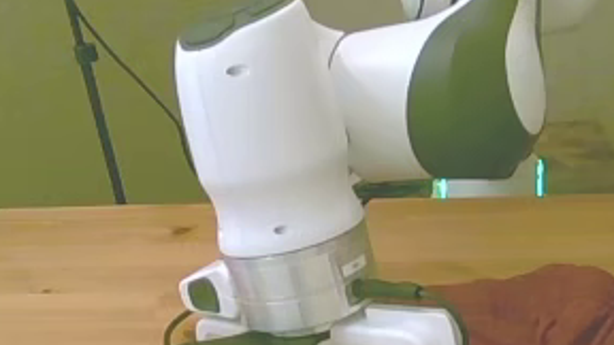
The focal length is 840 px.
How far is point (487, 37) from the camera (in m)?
0.463
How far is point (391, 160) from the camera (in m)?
0.502
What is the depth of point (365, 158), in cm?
50.8
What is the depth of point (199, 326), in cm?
55.4
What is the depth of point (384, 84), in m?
0.482
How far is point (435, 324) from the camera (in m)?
0.454
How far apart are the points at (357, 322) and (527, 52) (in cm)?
18.2
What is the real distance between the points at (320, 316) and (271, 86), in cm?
12.9
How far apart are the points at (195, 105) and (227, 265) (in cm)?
9.4
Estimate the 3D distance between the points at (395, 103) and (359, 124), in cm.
2.8
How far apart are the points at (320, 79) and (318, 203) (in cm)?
6.6
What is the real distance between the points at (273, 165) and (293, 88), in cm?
4.1
